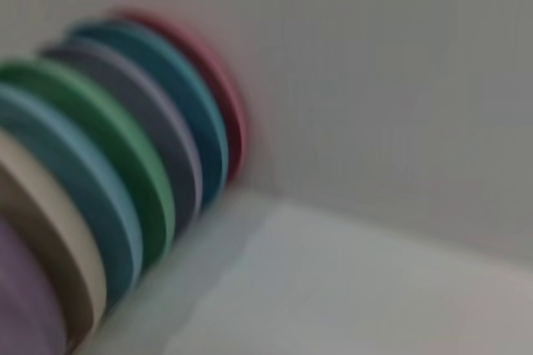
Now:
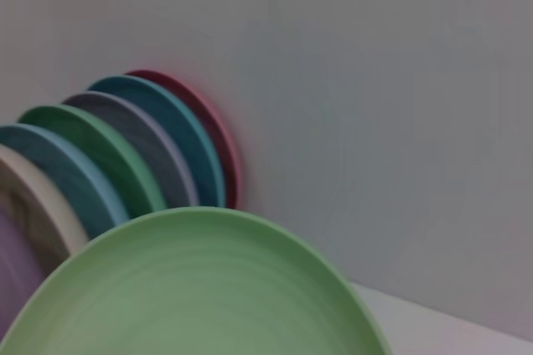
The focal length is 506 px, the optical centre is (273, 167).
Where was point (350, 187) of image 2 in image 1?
[368, 124]
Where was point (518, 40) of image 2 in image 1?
out of view
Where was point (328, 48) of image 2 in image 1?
out of view
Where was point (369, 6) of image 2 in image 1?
out of view
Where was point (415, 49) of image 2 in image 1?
out of view
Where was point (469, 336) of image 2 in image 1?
[504, 277]
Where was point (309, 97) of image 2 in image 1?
[316, 22]
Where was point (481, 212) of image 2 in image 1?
[521, 145]
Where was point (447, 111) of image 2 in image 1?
[483, 30]
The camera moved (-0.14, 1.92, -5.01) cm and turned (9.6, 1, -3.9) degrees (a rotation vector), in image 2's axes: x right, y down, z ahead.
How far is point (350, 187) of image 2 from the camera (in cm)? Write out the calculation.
Same point in image 1: (368, 124)
Lens distortion: small
Without the rotation = (368, 124) rotated by (-9.6, -1, 3.9) degrees = (359, 215)
Shift in y = 215 - 187 = 28 px
Pixels from centre = 215 - 167 = 48 px
Depth = (focal length * move down - pixels from centre * move ahead) / shift = (506 * 1.92 - 48 * (-5.01)) / 28 = (971.52 - (-240.48)) / 28 = 1212 / 28 = 43.3 cm
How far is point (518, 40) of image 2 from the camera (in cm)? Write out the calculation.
Same point in image 1: out of view, so can't triangulate
Estimated depth ≈ 33.2 cm
